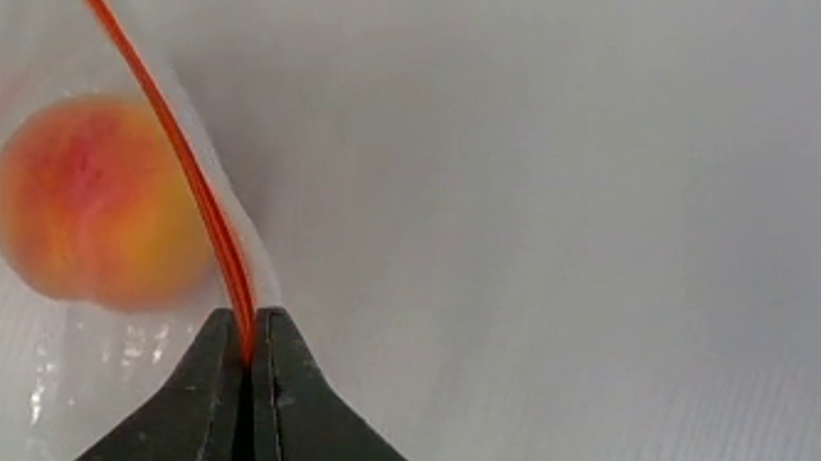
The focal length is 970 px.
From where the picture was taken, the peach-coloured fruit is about twelve inches away.
